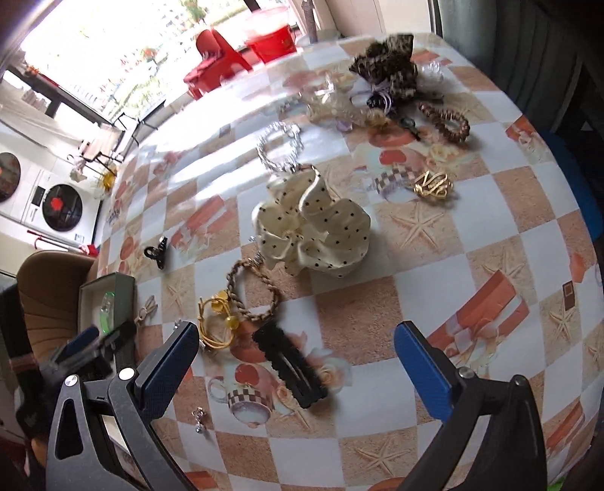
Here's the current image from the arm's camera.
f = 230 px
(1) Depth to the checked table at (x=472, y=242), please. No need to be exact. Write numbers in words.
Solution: six inches
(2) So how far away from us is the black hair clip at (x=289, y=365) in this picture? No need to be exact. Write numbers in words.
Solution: seven inches
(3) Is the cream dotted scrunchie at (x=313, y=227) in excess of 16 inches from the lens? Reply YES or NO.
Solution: NO
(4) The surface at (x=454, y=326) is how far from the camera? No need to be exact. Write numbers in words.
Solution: six inches
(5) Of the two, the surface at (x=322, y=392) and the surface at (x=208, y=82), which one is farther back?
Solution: the surface at (x=208, y=82)
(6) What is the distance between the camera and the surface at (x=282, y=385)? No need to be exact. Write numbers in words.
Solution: seven inches
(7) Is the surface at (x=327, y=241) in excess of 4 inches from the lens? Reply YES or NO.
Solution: YES
